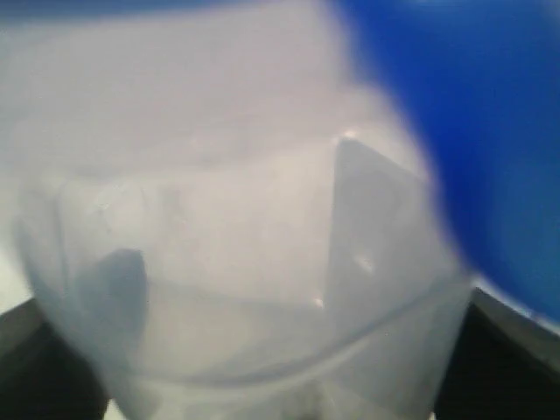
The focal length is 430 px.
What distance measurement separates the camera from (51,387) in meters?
0.075

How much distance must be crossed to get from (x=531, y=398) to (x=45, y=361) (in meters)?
0.081

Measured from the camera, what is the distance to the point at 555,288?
193 millimetres

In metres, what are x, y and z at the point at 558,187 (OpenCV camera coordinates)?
(0.155, -0.002, 0.241)

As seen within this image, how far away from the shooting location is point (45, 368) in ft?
0.242

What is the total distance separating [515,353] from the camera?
0.246ft

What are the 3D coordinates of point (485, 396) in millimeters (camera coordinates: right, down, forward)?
(39, 39, 82)

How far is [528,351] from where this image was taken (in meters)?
0.073

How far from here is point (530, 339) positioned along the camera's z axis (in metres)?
0.077

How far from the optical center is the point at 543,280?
0.645 feet

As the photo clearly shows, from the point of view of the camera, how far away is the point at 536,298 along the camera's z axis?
0.189 metres

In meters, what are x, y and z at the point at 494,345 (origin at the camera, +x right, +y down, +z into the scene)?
(0.040, 0.029, 0.080)

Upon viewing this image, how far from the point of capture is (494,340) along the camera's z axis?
80 millimetres
